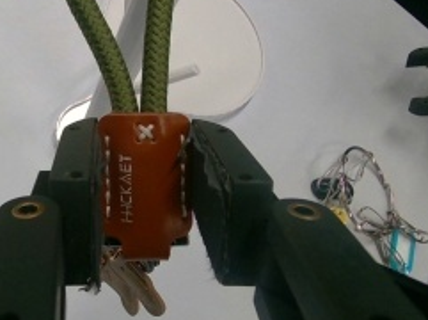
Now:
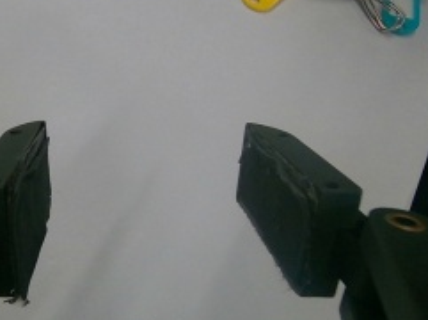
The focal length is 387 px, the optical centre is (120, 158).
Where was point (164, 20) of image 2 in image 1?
hidden
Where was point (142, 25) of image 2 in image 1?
hidden
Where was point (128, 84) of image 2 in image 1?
[234, 303]
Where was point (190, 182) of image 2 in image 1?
out of view
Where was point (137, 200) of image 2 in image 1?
out of view
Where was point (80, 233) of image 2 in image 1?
out of view
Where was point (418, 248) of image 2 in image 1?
on the gripper
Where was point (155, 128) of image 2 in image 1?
out of view
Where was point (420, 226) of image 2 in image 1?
on the gripper
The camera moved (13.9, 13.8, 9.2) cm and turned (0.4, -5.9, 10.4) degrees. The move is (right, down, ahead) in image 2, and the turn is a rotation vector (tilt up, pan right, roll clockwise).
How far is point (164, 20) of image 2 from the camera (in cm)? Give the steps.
In image 1: hidden, so can't triangulate
Depth by eye: about 22.7 cm
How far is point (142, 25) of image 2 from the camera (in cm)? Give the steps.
In image 1: hidden, so can't triangulate
Depth by eye: about 22.3 cm
